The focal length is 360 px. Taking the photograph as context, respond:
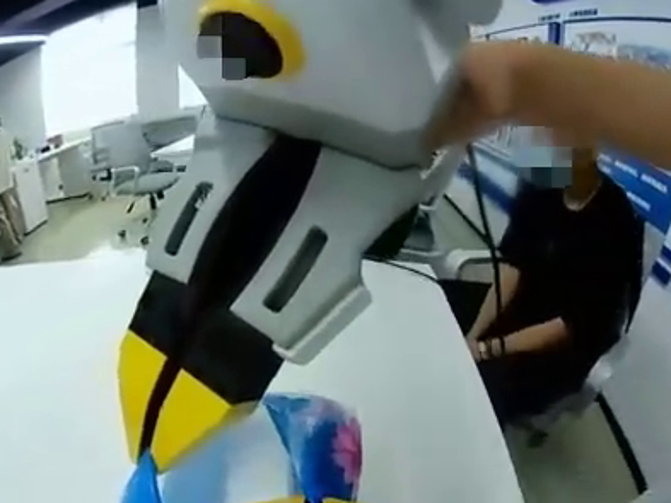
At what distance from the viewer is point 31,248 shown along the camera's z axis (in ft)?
8.072

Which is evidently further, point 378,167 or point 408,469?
point 408,469

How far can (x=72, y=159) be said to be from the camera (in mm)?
3234

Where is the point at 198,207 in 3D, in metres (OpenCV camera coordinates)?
(-0.043, -0.016, 0.109)

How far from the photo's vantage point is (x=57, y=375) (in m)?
0.347

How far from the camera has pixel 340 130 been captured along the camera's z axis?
0.293 ft

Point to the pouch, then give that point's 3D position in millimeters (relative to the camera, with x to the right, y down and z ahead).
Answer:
(325, 442), at (-3, 68, 115)

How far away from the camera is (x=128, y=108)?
359.1 cm

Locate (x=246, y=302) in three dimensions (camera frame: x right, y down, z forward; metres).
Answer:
(-0.024, 0.014, 0.096)

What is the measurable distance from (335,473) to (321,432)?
0.016 meters

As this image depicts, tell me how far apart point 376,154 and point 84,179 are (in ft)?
14.418

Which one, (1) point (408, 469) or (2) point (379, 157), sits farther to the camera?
(1) point (408, 469)

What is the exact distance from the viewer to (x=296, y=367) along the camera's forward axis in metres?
0.405

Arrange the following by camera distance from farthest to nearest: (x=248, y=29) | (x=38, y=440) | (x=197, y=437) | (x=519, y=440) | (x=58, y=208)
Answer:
1. (x=58, y=208)
2. (x=519, y=440)
3. (x=38, y=440)
4. (x=197, y=437)
5. (x=248, y=29)

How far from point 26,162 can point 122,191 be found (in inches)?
56.11

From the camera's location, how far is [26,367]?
350 mm

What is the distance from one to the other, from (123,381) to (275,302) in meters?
0.058

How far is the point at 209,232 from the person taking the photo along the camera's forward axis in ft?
0.345
